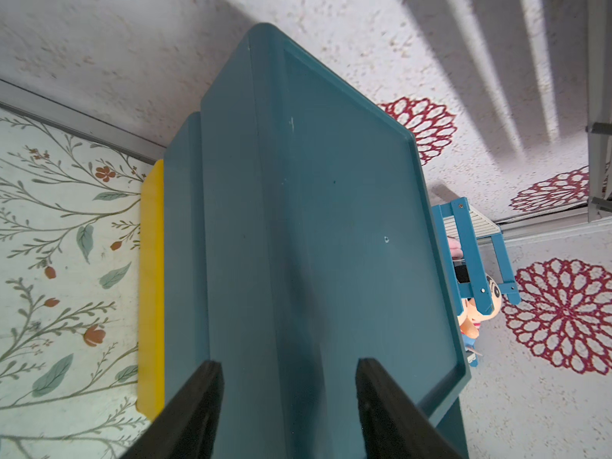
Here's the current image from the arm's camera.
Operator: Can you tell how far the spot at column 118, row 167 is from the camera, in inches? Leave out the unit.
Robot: 10.2
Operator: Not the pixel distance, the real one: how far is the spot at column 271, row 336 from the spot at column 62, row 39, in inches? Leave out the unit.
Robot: 11.0
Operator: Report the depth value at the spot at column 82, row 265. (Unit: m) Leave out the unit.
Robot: 0.223
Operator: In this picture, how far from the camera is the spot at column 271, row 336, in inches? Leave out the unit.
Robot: 3.9
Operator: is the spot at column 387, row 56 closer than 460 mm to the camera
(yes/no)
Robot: Yes.
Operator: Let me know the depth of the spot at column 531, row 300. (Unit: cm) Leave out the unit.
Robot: 60.8
